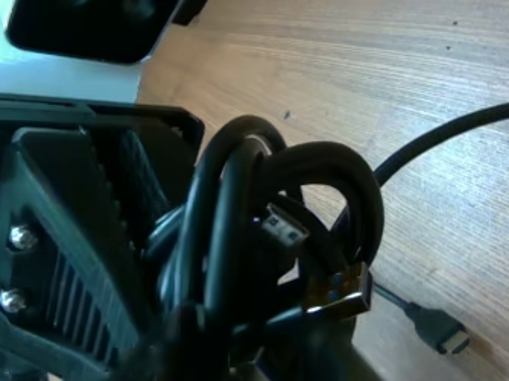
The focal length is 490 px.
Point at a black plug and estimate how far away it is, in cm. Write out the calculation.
Position in the image: (441, 331)
Edges: (406, 305), (463, 348)
Size in the image = √((463 - 406)² + (348 - 305)²) = 71 px
Real size ≈ 4.2 cm
Distance = focal length · real size / size in the image = 490 · 4.2 / 71 = 29.0 cm
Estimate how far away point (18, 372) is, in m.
0.135
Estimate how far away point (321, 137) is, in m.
0.436
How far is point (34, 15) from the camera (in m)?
0.118
